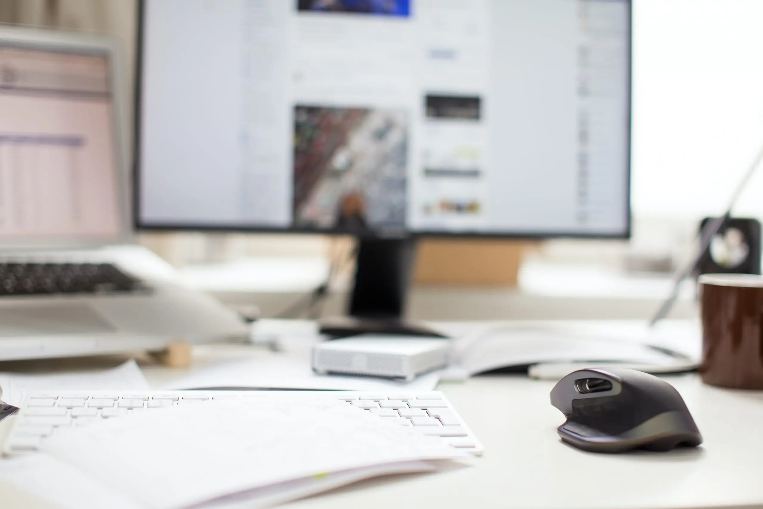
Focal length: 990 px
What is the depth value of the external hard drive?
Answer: 33.8 inches
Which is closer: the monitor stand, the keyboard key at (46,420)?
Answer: the keyboard key
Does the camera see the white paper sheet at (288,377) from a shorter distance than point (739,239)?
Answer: yes
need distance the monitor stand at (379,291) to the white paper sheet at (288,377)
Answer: 11.7 inches
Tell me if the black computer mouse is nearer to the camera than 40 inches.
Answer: yes
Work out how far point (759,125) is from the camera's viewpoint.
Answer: 60.6 inches
